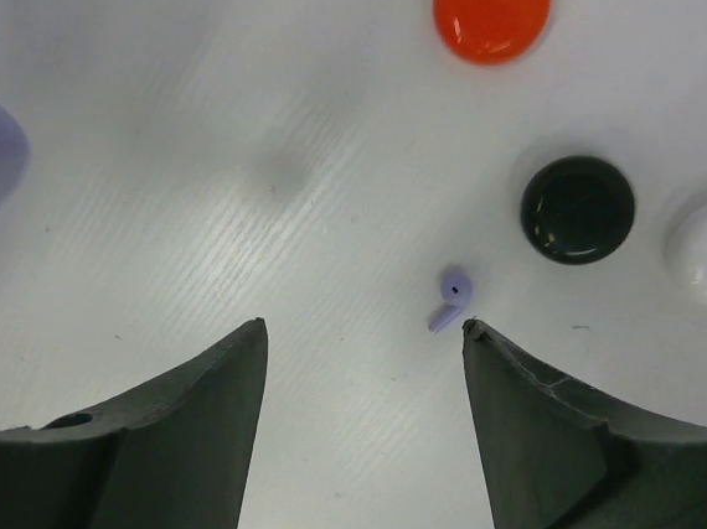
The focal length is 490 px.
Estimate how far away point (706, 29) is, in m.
0.21
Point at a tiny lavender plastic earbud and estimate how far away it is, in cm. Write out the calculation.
Position in the image: (454, 281)
Edge pixels: (446, 325), (461, 270)
Apparent size = √((461 − 446)² + (325 − 270)²) = 57 px
Actual size ≈ 2.9 cm
Depth = focal length × actual size ÷ apparent size = 490 × 2.9 ÷ 57 = 24.9 cm
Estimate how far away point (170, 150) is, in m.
0.24
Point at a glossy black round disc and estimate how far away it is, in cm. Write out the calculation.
Position in the image: (578, 201)
Edge pixels: (521, 210), (634, 210)
Apparent size = 634 − 521 = 113 px
Actual size ≈ 4.7 cm
Depth = focal length × actual size ÷ apparent size = 490 × 4.7 ÷ 113 = 20.4 cm
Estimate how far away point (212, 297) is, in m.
0.26
